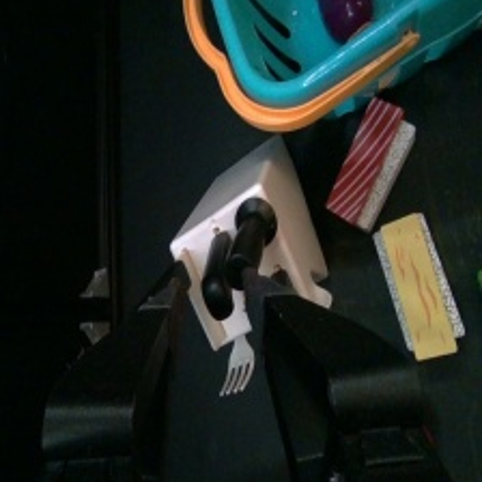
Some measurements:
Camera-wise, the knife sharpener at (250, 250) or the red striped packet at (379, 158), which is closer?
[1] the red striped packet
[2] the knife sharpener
[2] the knife sharpener
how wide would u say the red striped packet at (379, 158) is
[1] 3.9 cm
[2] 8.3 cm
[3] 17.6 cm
[1] 3.9 cm
